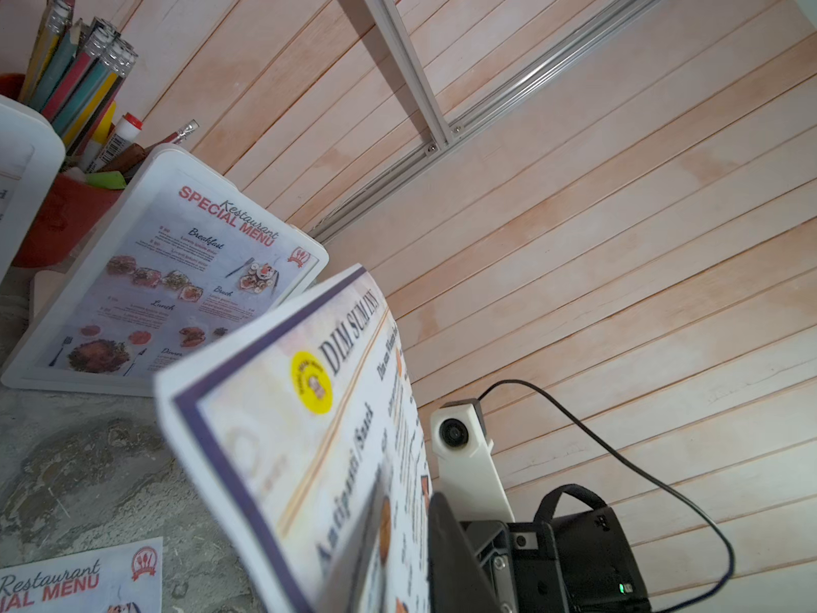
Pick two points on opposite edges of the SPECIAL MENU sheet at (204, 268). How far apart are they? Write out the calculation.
Physical span: about 18.2 cm
Edge pixels: (127, 376), (249, 208)
Span in the image = sqrt((249 - 127)^2 + (376 - 208)^2) = 208 px
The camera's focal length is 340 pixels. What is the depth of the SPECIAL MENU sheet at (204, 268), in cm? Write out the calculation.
Distance from the camera = focal length * physical span / span in the image = 340 * 18.2 / 208 = 29.8 cm
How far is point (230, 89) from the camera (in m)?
0.45
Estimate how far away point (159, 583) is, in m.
0.29
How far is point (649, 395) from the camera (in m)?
0.59
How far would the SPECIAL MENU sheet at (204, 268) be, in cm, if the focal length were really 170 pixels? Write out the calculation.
Distance from the camera = focal length * physical span / span in the image = 170 * 18.2 / 208 = 14.9 cm
